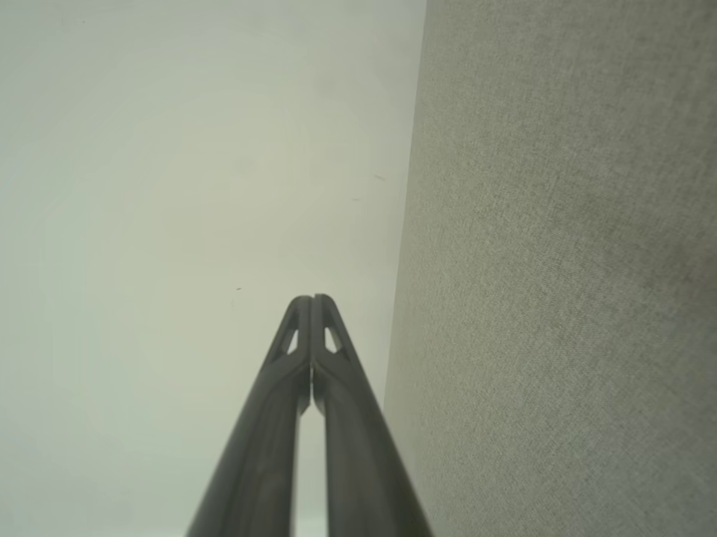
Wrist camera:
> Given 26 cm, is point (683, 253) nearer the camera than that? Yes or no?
yes
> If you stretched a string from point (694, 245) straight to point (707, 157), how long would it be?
around 2.8 cm
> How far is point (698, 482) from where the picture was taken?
around 12.6 cm
